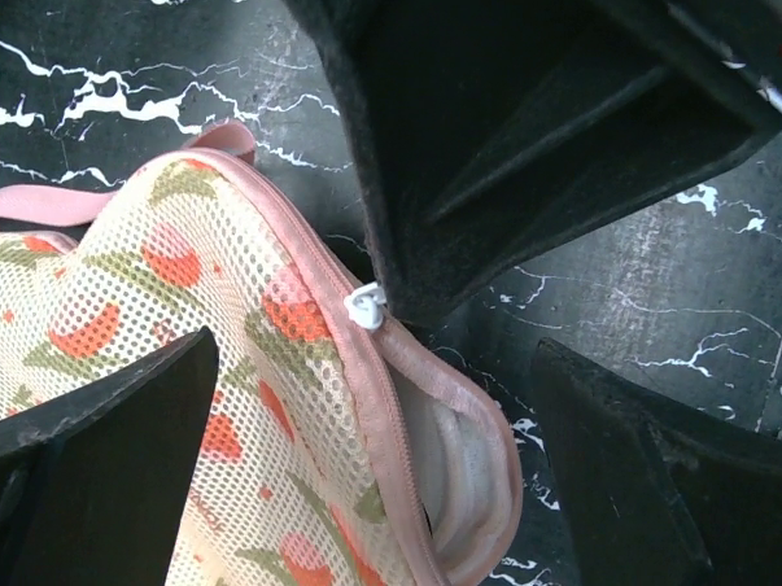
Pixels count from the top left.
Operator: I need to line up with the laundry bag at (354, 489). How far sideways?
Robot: left 3 millimeters
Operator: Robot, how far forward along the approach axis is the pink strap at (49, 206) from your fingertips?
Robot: about 116 millimeters
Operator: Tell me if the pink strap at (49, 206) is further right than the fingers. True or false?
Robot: false
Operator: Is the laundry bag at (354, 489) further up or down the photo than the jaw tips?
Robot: down
